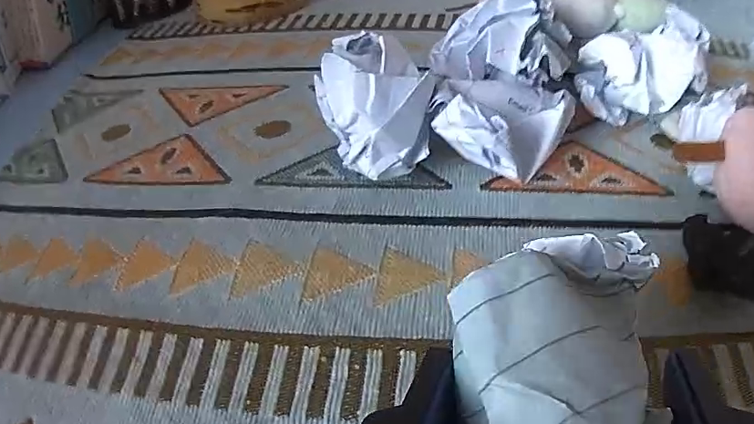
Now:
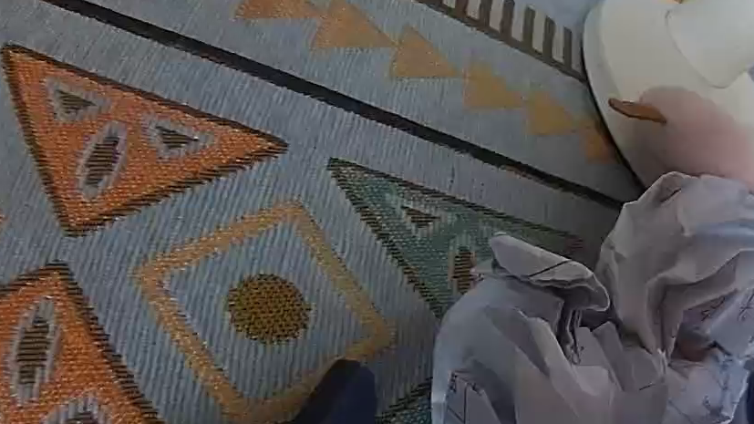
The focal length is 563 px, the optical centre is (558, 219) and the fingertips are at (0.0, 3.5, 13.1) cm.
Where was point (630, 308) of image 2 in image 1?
[441, 67]
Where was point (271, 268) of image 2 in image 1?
[276, 118]
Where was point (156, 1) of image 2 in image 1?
[227, 63]
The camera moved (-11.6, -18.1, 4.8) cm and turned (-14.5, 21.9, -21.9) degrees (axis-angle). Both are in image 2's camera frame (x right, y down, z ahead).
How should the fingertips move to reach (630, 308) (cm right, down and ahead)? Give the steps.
Same point in image 1: (441, 67)
Lens distortion: small
Without the rotation = (441, 67) rotated by (14.5, -21.9, 21.9) degrees = (278, -233)
Parallax in y = -233 - 308 = -541 px
Pixels from centre = -233 - 219 = -452 px
Depth = (focal length × move down - pixels from centre × move ahead) / parallax = (563 × (-18.1) - (-452) × 4.8) / (-541) = (-10190.3 - (-2169.6)) / (-541) = -8020.7 / (-541) = 14.8 cm
Right of the camera = (x - centre x) × depth / focal length = (630 - 558) × 14.8 / 563 = 1.9 cm
Down from the camera = (y - centre y) × depth / focal length = (308 - 219) × 14.8 / 563 = 2.3 cm
From the fingertips = (right, down, depth) - fingertips = (1.9, 2.3, 14.8) - (0.0, 3.5, 13.1) = (1.9, -1.2, 1.7) cm
Would the fingertips close on that exact spot? no
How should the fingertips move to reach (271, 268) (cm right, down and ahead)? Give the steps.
Same point in image 1: (276, 118)
Lens distortion: too large to triangulate
Depth by eye ≈ 11.7 cm
Right of the camera ≈ -6.6 cm
Down from the camera ≈ 1.1 cm
From the fingertips = (right, down, depth) - fingertips = (-6.6, 1.1, 11.7) - (0.0, 3.5, 13.1) = (-6.6, -2.4, -1.4) cm
Would the fingertips close on that exact spot? no
